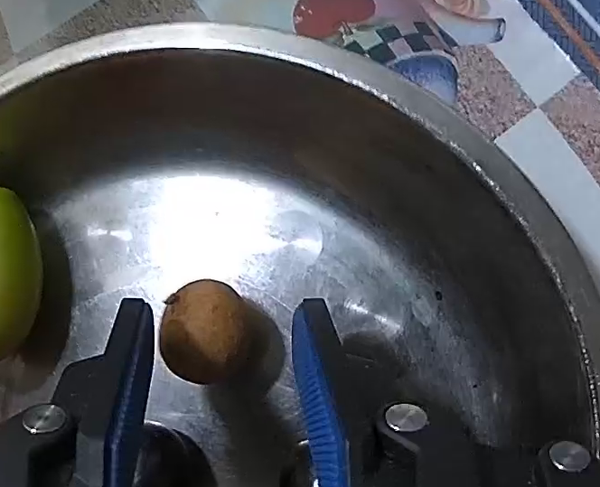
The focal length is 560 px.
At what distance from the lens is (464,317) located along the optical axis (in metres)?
0.141

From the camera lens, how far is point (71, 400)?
0.084 m

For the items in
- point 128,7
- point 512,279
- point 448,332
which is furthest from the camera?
point 128,7

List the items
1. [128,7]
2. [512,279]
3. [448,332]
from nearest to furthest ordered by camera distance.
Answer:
[512,279] → [448,332] → [128,7]

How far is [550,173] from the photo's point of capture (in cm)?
14.6

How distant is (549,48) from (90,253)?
156 mm

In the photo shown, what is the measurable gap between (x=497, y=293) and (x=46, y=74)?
133mm

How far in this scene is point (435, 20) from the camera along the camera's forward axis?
0.158m

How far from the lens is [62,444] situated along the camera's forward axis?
7.2cm

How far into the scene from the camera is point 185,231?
15.8 cm

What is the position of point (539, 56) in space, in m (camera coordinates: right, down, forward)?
(0.076, -0.054, 0.152)

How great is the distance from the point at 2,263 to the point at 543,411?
0.144m

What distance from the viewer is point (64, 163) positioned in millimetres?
156

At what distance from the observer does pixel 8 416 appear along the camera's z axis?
0.153 m

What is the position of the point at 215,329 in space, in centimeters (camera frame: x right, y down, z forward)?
(-1.8, 1.9, 11.8)

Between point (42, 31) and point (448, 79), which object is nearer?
point (448, 79)

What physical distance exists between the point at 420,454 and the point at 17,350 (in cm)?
13.4

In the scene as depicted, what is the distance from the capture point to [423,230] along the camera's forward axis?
0.139 metres

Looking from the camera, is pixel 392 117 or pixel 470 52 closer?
pixel 392 117

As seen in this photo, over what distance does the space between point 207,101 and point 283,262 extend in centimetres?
4.9

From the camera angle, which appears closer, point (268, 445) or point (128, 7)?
point (268, 445)

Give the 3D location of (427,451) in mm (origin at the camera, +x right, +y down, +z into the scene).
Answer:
(19, 30, 76)

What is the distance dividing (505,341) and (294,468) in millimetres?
60
